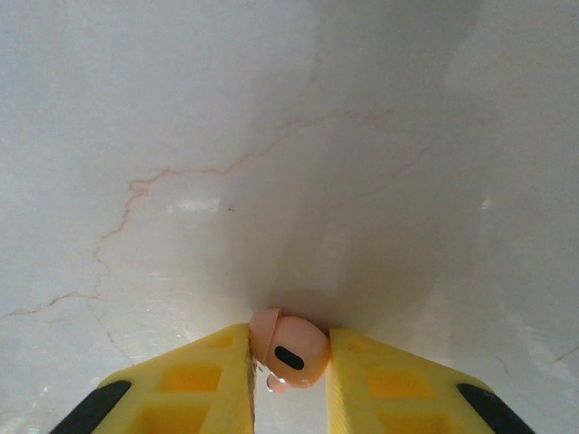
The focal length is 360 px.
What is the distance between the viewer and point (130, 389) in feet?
0.20

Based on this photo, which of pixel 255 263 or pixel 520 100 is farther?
pixel 255 263

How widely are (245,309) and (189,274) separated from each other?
0.02m

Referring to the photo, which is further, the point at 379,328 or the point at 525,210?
the point at 379,328

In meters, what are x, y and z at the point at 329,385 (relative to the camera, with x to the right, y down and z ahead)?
(0.010, 0.040, 0.083)

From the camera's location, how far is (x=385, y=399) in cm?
5.9

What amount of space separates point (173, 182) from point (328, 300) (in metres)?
0.04

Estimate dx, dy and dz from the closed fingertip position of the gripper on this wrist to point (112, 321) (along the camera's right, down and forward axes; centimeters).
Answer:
(-5.4, -0.2, 1.3)

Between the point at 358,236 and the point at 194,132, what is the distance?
0.04 m

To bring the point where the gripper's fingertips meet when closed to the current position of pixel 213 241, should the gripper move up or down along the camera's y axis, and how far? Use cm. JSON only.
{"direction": "up", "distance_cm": 2.8}

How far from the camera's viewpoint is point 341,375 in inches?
2.63

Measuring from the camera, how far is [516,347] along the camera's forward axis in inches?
3.20

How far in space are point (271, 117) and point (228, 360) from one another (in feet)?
0.16

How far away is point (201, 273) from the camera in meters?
0.09

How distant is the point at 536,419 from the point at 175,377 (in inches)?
3.77

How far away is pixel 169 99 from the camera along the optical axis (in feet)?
0.20

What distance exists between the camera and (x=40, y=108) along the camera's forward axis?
0.07 metres

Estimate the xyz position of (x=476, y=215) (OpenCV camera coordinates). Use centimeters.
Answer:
(3.4, 0.0, 6.4)

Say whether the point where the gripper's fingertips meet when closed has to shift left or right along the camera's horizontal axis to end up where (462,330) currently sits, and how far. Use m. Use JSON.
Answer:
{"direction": "right", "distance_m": 0.039}

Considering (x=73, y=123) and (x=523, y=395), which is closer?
(x=73, y=123)

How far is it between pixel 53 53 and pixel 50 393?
0.477 ft

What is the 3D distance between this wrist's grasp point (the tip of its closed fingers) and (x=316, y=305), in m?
0.02

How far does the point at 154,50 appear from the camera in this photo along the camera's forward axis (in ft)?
0.19

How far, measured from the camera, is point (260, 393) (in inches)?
4.50

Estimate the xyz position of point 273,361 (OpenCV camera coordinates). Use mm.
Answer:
(-3, 33, 82)
